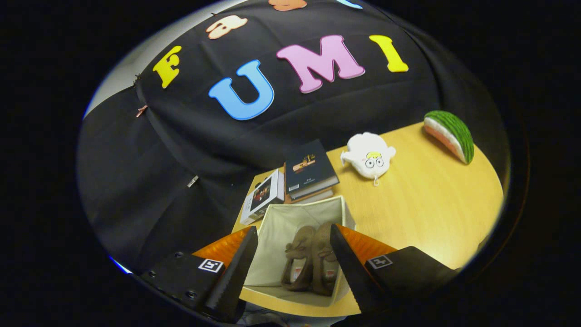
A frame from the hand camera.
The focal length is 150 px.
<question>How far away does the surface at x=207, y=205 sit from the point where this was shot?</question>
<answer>About 89.7 cm.</answer>
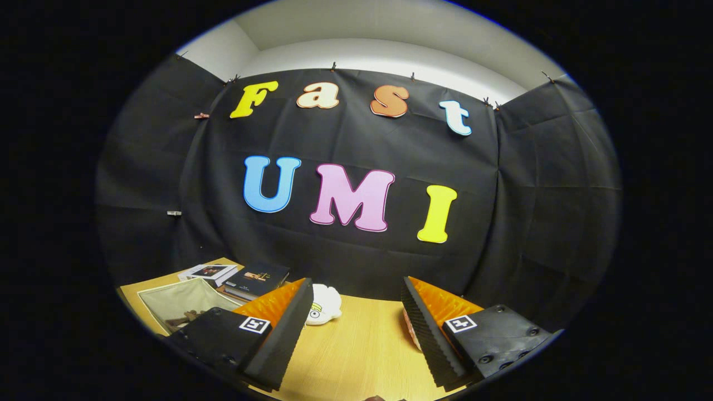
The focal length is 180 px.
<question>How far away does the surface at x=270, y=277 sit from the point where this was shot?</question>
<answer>About 54.9 cm.</answer>
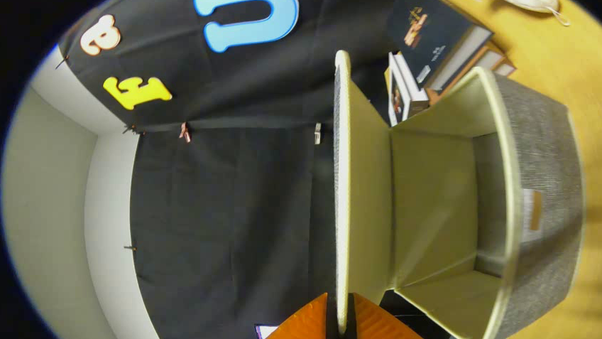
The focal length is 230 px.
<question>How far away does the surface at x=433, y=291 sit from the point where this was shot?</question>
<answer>About 22.6 cm.</answer>
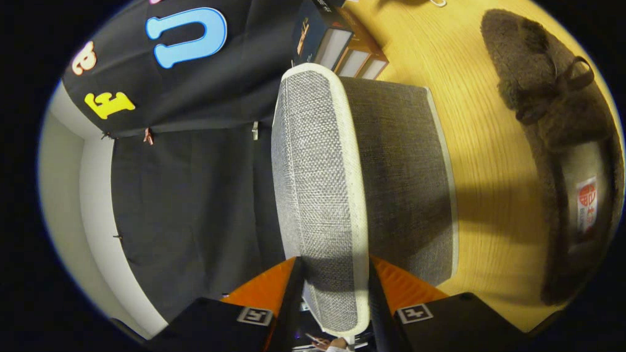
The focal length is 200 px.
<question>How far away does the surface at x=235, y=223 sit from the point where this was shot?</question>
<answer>About 101.2 cm.</answer>
